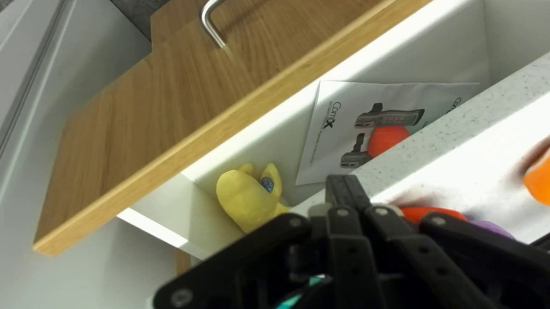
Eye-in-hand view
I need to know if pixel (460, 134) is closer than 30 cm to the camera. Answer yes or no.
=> yes
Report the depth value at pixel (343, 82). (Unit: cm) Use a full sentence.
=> Pixel (343, 82) appears at a camera distance of 35.3 cm.
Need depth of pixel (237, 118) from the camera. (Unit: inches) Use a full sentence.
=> Pixel (237, 118) is at a depth of 7.9 in.
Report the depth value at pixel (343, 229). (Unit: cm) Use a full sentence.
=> Looking through the camera, pixel (343, 229) is about 11.6 cm away.
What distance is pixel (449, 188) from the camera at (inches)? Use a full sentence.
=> From where the picture was taken, pixel (449, 188) is about 9.8 in away.
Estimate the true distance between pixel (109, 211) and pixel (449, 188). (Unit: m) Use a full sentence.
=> Going straight from pixel (109, 211) to pixel (449, 188) covers 0.235 m.
